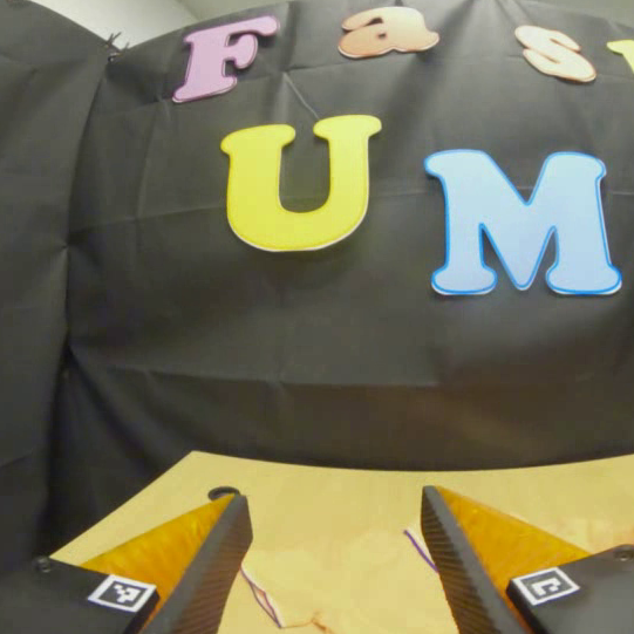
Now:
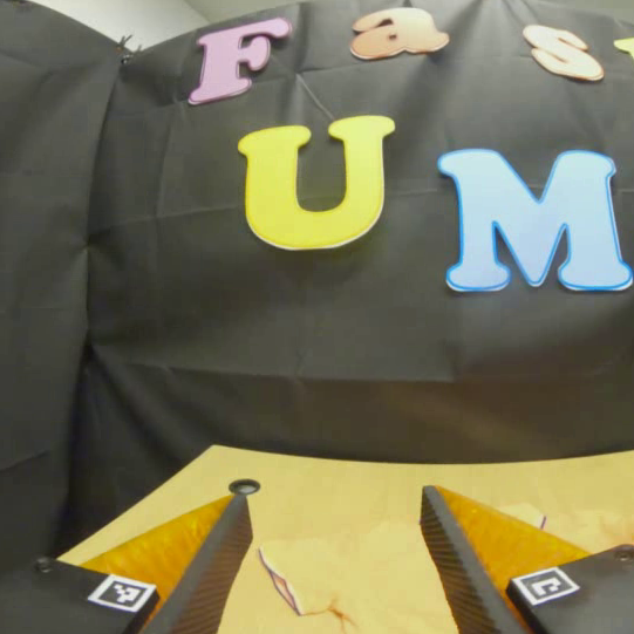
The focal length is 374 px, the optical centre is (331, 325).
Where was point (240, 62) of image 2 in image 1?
[227, 60]
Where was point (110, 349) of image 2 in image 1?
[89, 352]
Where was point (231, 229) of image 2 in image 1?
[212, 229]
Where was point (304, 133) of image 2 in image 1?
[288, 132]
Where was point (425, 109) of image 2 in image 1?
[413, 109]
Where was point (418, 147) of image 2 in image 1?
[405, 147]
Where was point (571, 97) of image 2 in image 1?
[561, 98]
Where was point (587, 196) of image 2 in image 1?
[577, 198]
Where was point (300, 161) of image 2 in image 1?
[284, 160]
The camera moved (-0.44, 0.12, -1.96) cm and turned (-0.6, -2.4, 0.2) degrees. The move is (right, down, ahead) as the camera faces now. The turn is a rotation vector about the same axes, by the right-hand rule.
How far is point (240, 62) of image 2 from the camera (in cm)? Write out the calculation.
In image 1: (227, 60)
Lens distortion: too large to triangulate
Depth by eye ≈ 78.4 cm
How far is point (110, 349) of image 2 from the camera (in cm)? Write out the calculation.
In image 1: (89, 352)
Lens distortion: too large to triangulate
Depth by eye ≈ 91.6 cm
